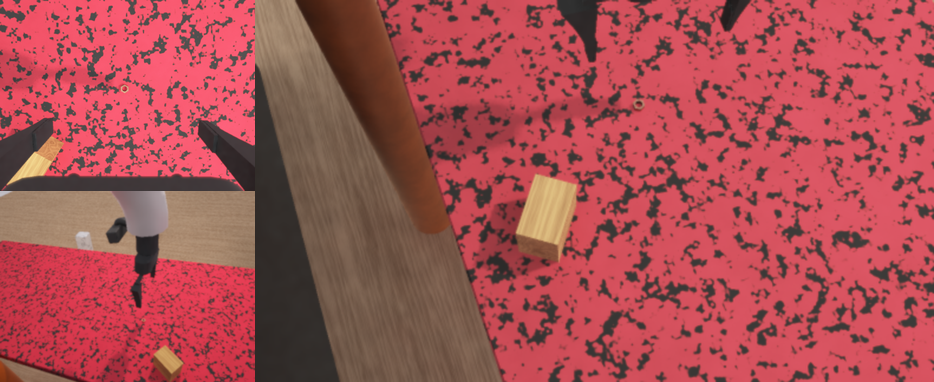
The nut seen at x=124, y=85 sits 26 cm from the camera.
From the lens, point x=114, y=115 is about 27 cm away.
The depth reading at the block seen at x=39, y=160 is 23 cm.
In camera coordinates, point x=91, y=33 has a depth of 25 cm.
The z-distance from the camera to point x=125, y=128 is 27 cm.
